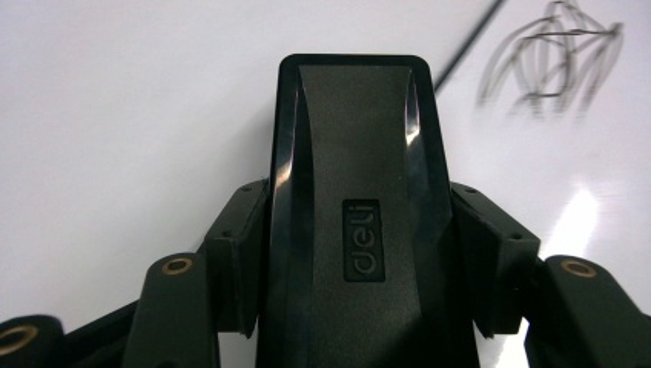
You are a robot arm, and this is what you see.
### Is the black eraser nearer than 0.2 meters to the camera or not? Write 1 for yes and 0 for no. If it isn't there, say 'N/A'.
1

